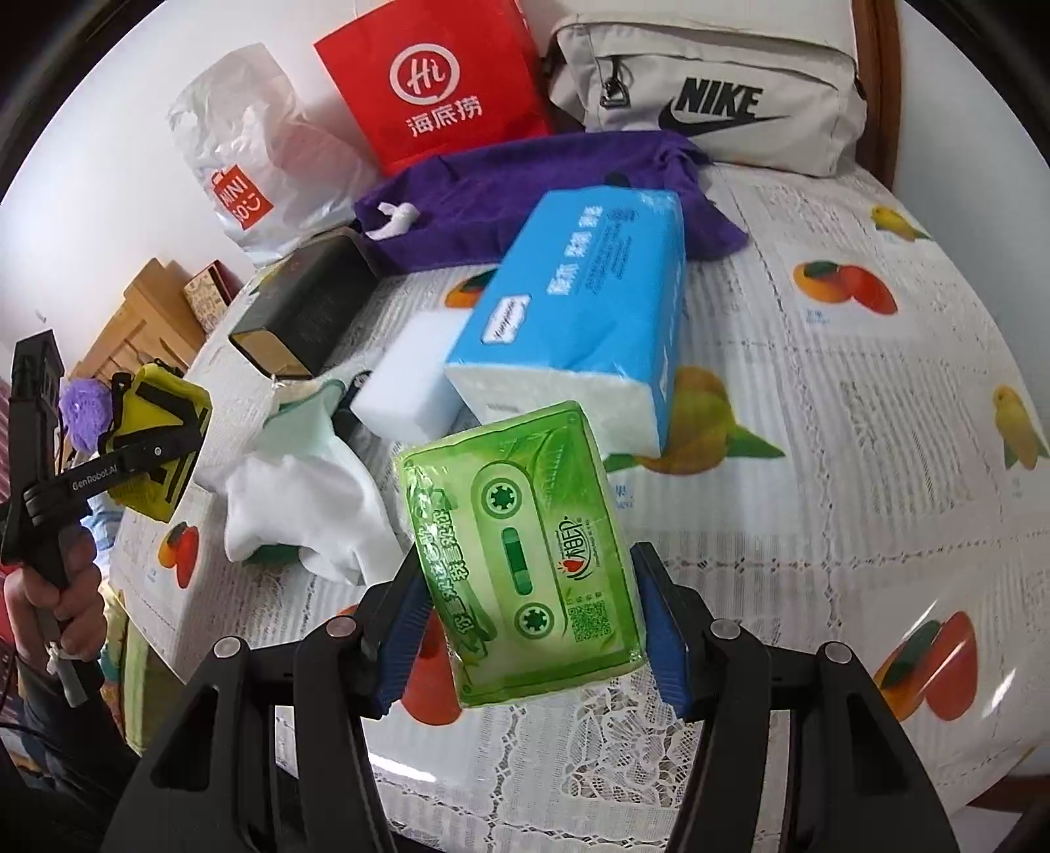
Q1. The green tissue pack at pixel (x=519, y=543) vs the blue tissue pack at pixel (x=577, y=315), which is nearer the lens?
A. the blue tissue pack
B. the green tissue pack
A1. B. the green tissue pack

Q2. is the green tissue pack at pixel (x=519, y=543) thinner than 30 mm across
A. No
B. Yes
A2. A. No

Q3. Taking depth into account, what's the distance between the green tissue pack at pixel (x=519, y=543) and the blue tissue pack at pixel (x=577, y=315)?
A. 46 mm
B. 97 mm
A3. B. 97 mm

